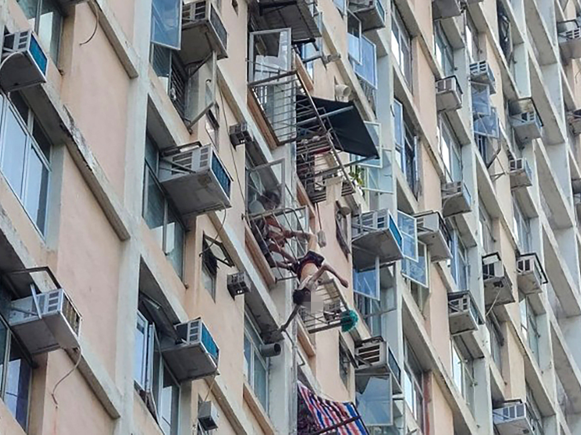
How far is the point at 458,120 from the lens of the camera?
102 feet

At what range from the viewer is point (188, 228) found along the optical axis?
1856 cm

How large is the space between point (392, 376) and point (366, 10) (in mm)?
5799

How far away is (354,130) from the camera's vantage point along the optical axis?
23.0 metres

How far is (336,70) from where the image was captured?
25.1 m

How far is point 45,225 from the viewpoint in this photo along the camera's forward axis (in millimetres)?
15307

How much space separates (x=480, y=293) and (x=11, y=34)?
16102mm

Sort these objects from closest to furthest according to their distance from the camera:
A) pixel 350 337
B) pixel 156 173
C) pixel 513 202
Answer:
1. pixel 156 173
2. pixel 350 337
3. pixel 513 202

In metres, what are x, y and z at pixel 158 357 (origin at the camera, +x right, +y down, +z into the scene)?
(-1.21, 1.28, 17.32)

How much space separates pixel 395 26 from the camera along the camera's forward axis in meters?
29.0

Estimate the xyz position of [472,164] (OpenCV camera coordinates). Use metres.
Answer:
(3.00, -0.87, 31.26)

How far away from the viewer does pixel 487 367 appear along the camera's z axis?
29.2 metres

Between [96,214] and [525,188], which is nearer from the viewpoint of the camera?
[96,214]

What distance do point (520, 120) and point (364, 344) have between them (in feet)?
43.9

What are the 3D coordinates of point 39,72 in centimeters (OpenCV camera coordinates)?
(-198, -114, 1495)

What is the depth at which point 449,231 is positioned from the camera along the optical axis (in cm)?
2973

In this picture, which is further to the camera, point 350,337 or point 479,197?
point 479,197

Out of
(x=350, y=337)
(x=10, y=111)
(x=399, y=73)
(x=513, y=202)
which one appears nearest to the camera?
(x=10, y=111)

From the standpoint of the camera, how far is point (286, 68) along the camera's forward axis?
21.3 metres

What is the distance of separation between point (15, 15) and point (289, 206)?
6624mm

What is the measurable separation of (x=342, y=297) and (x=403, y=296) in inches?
152

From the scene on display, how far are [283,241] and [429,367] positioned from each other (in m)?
6.36

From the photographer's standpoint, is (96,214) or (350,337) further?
(350,337)
